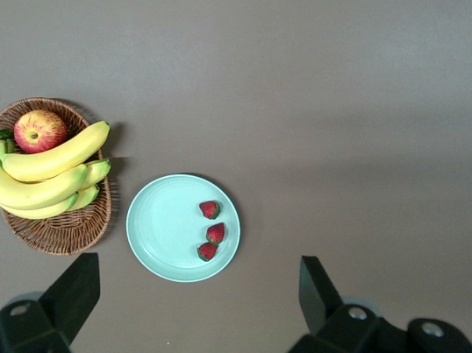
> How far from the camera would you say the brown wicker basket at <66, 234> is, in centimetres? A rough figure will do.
62 cm
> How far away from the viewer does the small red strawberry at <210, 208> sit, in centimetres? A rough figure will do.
58 cm
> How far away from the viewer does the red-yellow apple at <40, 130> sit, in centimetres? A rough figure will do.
53 cm
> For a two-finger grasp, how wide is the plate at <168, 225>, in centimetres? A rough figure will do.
20 cm
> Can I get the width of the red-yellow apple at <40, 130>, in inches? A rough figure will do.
3 in
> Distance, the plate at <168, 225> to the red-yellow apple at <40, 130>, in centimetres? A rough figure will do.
26 cm
